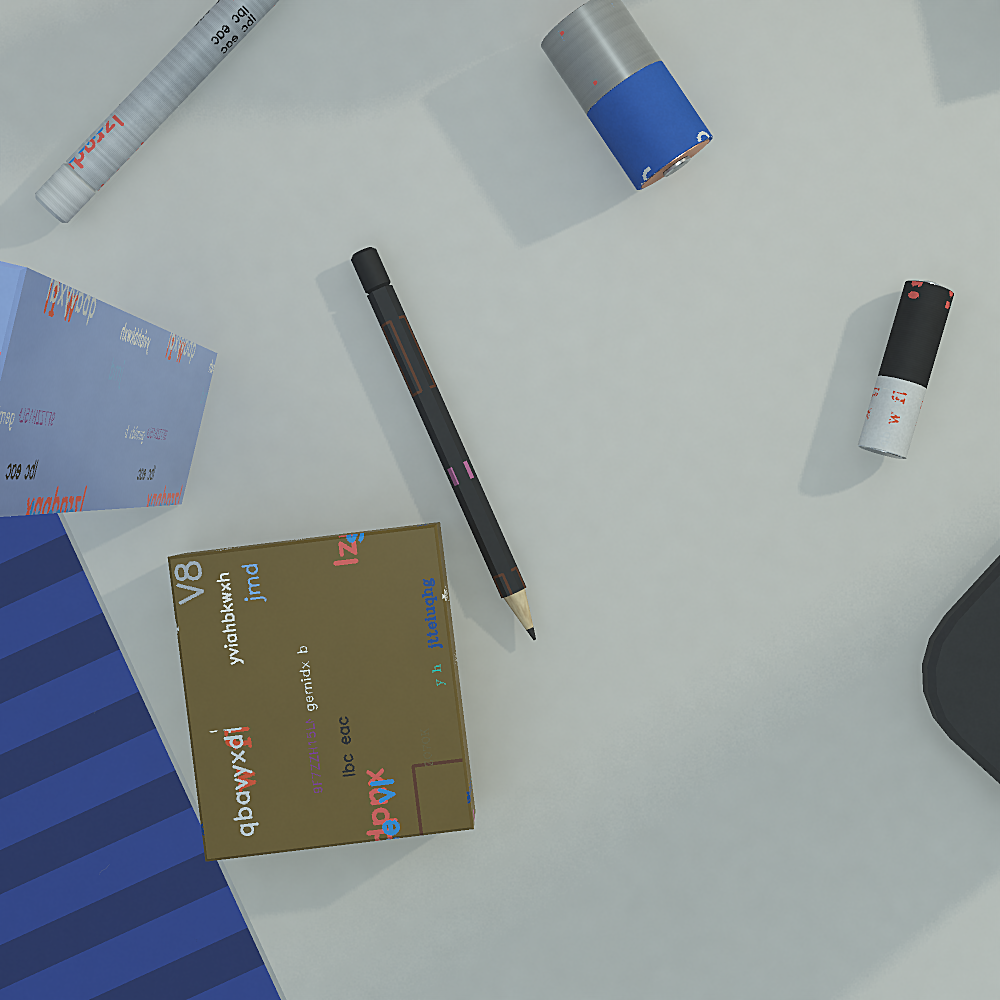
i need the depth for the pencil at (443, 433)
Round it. ~48 cm
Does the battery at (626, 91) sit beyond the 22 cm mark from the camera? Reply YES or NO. YES
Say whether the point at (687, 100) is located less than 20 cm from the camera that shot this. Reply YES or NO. NO
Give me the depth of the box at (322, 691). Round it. ~46 cm
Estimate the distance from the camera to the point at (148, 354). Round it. ~40 cm
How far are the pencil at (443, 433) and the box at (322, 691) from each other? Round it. ~8 cm
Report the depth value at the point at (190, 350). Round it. ~44 cm
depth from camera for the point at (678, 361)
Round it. ~48 cm
